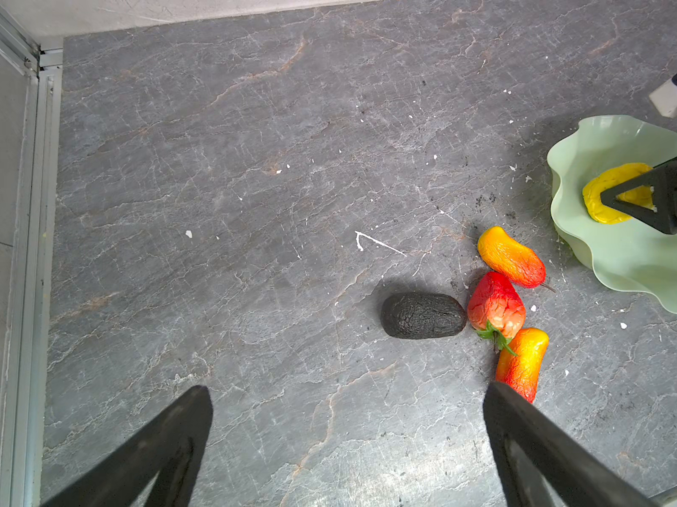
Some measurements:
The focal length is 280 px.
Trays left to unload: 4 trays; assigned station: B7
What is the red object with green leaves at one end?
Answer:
It is a strawberry, possibly an artificial one.
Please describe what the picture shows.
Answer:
The picture shows several fruit-like objects on a grey veined surface beside a pale green wavy-edged dish holding a yellow item, with dark gripper fingers at the lower edge.
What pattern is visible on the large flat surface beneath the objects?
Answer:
Marble-like veins
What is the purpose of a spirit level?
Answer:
A spirit level is used to check whether a surface is horizontal or vertical.
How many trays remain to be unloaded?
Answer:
4 trays
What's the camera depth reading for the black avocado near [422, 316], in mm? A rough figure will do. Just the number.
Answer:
307
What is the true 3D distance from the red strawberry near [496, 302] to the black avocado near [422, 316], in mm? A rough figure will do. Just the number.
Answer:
82
